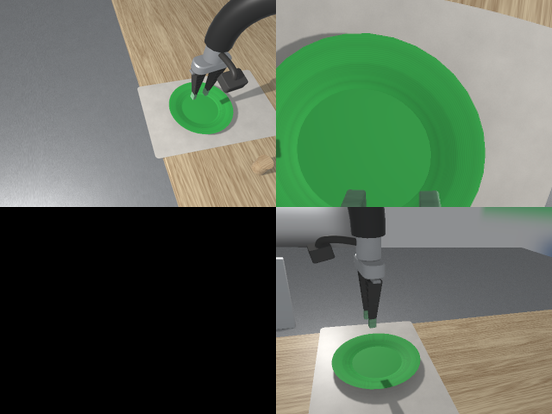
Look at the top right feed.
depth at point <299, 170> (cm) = 25.0
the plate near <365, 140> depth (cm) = 24.7
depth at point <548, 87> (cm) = 24.7
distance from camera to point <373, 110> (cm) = 24.3
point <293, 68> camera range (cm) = 22.4
